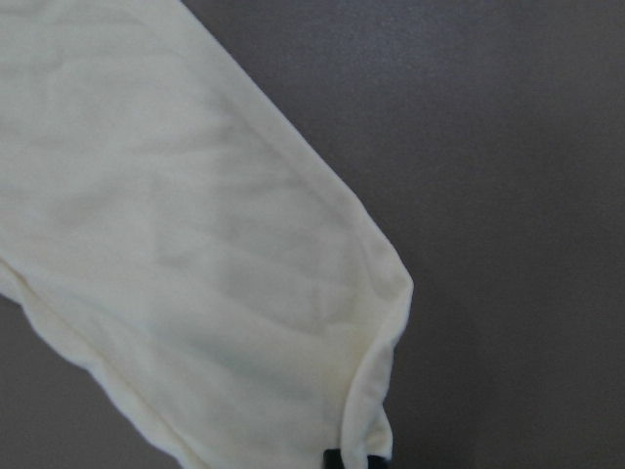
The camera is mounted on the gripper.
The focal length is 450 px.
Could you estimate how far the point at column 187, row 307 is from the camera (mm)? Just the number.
156

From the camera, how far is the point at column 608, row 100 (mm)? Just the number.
151

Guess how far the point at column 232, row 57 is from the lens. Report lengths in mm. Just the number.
160

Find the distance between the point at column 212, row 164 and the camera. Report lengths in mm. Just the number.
159

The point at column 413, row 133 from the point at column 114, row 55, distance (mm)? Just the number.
110

